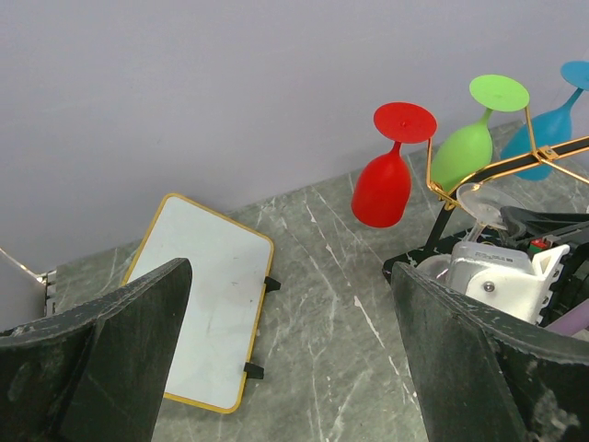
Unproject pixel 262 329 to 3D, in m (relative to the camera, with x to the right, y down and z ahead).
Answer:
(-0.051, 0.175, 0.596)

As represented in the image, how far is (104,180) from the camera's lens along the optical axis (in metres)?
0.594

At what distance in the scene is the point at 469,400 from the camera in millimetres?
84

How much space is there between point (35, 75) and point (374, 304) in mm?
587

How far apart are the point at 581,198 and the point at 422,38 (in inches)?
18.61

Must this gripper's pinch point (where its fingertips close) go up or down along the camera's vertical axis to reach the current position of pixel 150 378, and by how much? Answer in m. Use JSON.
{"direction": "down", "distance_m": 0.028}

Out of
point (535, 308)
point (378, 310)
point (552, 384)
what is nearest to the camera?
point (552, 384)

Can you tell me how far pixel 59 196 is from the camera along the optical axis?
0.584 m

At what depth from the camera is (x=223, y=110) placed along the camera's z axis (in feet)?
1.890

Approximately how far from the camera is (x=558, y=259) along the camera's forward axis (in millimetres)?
203

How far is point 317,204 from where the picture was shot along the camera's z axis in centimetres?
75.4

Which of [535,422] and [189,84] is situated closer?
[535,422]

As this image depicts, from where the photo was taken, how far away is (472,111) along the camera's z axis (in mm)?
805

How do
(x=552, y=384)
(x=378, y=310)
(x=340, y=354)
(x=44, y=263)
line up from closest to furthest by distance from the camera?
(x=552, y=384), (x=340, y=354), (x=378, y=310), (x=44, y=263)

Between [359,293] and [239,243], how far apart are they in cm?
22.6

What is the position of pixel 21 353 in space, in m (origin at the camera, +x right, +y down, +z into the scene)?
(-0.043, 0.021, 0.057)

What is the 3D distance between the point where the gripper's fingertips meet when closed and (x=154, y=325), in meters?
0.061

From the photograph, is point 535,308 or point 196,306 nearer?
point 535,308

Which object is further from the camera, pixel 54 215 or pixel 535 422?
pixel 54 215

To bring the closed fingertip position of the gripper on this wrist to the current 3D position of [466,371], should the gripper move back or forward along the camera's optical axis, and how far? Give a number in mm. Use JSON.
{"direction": "back", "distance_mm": 64}

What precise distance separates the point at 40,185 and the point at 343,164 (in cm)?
55.4

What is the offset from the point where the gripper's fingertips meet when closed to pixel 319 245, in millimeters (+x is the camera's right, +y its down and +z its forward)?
(49, 23, 543)

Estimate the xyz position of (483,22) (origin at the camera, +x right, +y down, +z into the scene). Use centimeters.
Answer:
(33.6, -35.5, 63.0)

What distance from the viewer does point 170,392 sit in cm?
46.5

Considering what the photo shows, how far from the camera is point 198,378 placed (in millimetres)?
491

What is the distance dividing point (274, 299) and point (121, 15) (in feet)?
1.528

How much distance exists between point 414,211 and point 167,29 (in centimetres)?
54.0
